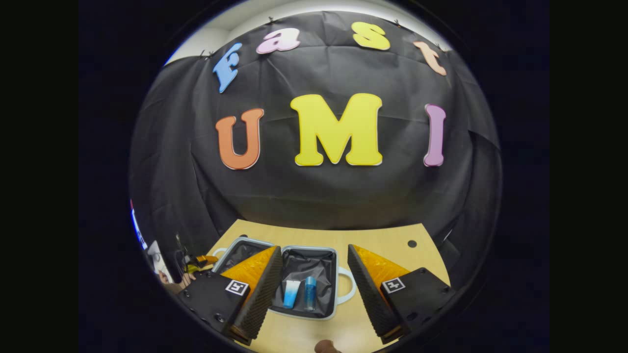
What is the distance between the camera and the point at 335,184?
0.703m

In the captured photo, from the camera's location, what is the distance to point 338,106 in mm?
557

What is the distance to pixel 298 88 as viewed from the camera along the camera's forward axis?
546 millimetres

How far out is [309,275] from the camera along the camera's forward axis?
1.662 ft

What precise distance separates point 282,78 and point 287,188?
1.909 feet

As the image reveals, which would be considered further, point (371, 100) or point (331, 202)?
point (331, 202)

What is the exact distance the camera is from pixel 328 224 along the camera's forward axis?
31.79 inches

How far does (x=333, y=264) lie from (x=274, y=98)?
2.632ft

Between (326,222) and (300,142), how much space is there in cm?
45.4

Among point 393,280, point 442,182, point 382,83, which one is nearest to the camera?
point 393,280

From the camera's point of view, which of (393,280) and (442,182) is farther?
(442,182)

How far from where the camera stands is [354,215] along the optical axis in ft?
2.496

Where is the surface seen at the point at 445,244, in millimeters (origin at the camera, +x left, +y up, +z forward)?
(-926, -425, 780)

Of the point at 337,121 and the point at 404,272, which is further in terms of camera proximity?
the point at 337,121

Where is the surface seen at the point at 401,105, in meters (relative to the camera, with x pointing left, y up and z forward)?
(-0.355, 0.394, 0.499)

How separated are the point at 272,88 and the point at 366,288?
794 mm

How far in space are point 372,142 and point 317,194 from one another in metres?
0.354

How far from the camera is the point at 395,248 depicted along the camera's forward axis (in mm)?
612

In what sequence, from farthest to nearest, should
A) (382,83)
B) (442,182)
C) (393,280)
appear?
(442,182) → (382,83) → (393,280)

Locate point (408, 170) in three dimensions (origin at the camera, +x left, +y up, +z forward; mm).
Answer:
(-419, 101, 617)

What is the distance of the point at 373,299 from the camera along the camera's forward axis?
0.235 ft

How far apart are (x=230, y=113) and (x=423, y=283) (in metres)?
0.916

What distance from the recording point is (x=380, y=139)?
58.5 centimetres
